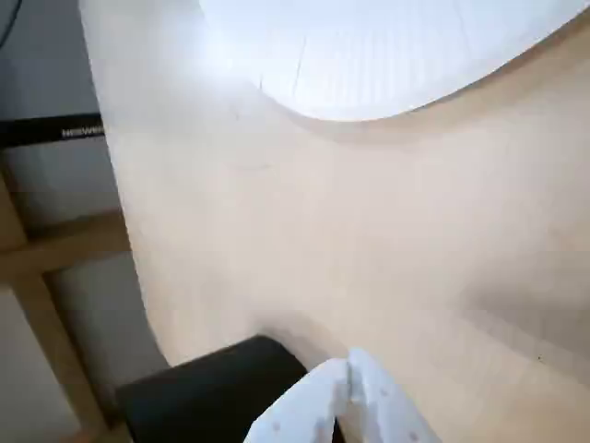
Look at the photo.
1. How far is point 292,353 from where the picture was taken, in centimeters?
18.6 cm
